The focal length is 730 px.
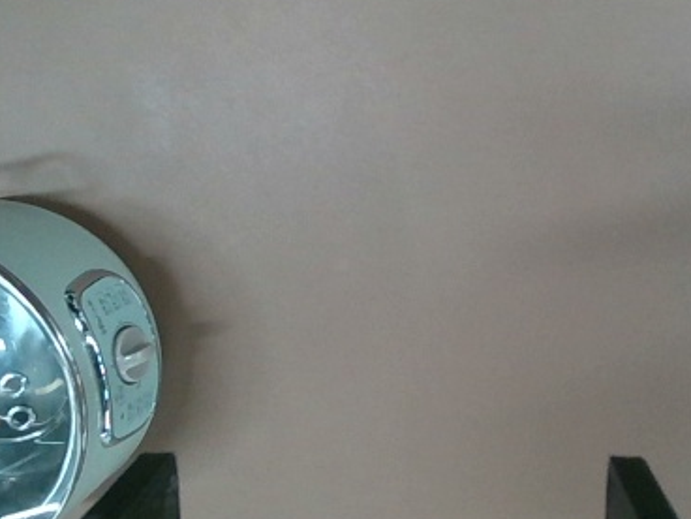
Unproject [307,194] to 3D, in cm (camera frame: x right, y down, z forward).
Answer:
(-2.9, -5.2, 58.3)

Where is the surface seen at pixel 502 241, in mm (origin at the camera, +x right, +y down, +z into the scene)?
(124, -14, 564)

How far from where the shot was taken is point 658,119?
0.53 m

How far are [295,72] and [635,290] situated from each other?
0.32 meters

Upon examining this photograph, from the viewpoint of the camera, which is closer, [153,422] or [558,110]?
[558,110]

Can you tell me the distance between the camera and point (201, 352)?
0.62m

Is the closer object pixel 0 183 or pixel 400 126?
pixel 400 126

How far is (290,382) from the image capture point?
617 mm

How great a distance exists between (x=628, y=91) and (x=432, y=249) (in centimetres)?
19.3

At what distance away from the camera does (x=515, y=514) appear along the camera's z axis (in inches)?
23.86

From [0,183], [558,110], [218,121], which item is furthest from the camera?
[0,183]

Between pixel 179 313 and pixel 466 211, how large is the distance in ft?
0.82

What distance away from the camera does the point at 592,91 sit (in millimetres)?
529

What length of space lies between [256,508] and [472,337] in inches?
9.39

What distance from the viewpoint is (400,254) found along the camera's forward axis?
22.82 inches

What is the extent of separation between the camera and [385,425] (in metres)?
0.61

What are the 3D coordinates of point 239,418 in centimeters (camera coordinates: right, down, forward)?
(-8.6, 13.2, 63.0)

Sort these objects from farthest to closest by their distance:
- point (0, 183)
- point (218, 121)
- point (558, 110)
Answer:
point (0, 183), point (218, 121), point (558, 110)

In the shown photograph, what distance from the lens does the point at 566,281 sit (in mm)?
561

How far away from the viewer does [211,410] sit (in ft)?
2.08

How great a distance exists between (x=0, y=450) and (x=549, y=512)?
432 millimetres

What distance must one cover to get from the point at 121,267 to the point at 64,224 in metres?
0.05

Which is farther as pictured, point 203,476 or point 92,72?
point 203,476
